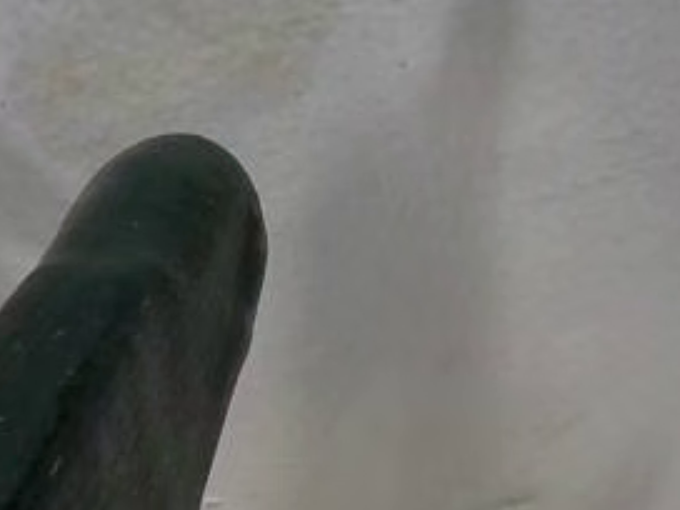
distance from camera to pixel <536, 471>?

Somewhere near 298 millimetres.

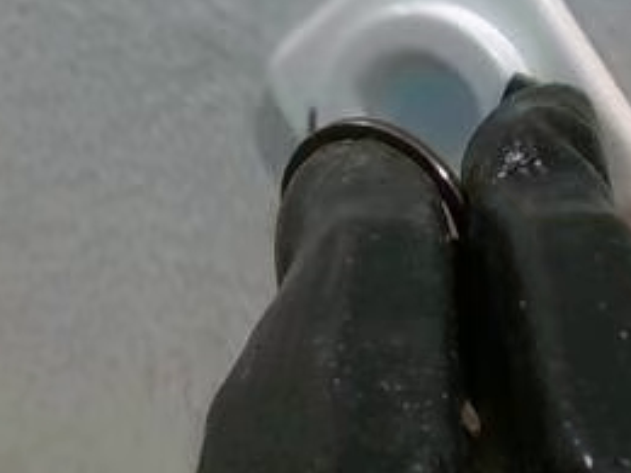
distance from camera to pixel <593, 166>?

Somewhere near 101 millimetres.

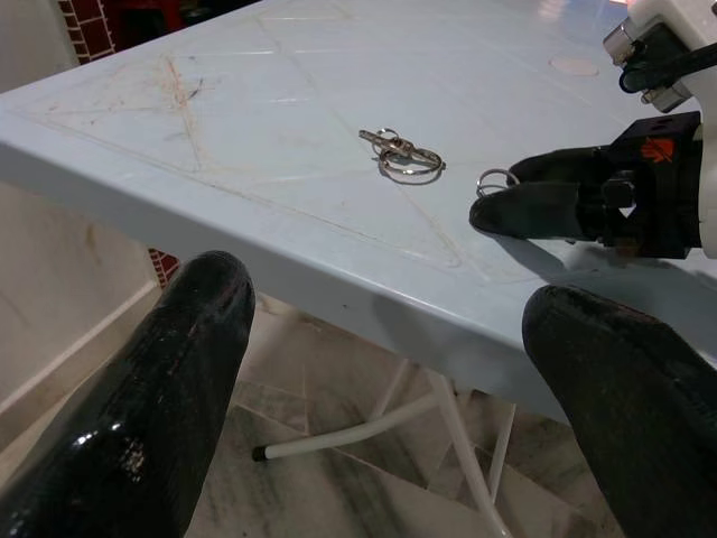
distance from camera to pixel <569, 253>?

Somewhere near 240 millimetres.

